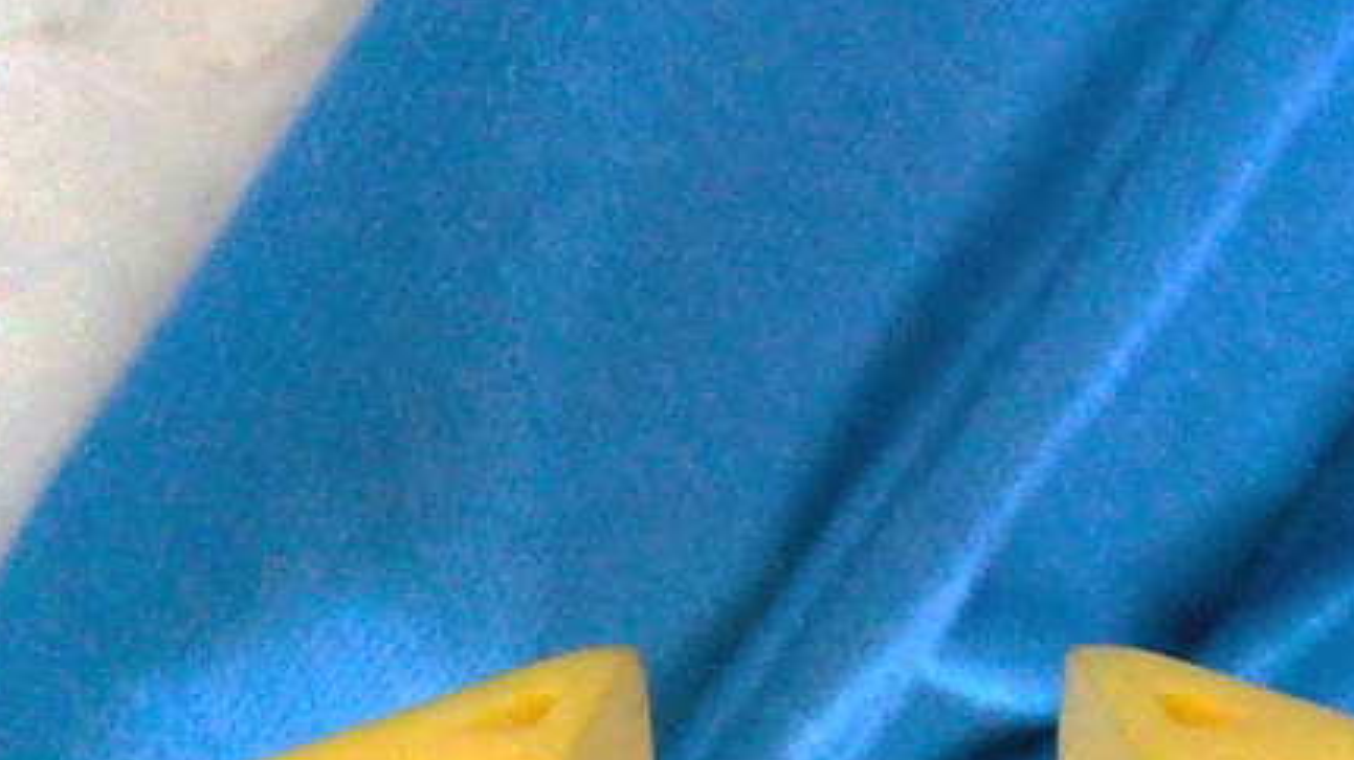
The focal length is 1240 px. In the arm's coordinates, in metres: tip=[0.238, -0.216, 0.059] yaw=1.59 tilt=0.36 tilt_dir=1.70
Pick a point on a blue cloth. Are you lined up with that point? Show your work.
Blue cloth: pixel (1119, 70)
Where the gripper would land: (707, 427)
Error right in the picture ≈ 0.045 m
Error up in the picture ≈ 0.035 m
Picture right, in the arm's axes = (cos(yaw), sin(yaw)) = (cos(1.59), sin(1.59)) = (-0.019, 1.000)
Picture up, in the arm's axes = (-sin(yaw), cos(yaw)) = (-1.000, -0.019)
Move = error right * picture right + error up * picture up = 0.045 * (-0.019, 1.000) + 0.035 * (-1.000, -0.019) = (-0.036, 0.044) m
Target = tip + move = (0.238, -0.216) + (-0.036, 0.044) = (0.202, -0.172) m
Distance to move = sqrt((-0.036)^2 + 0.044^2) = 0.057 m
Lined up (within 0.02 m)? 0.057 >= 0.02, so no
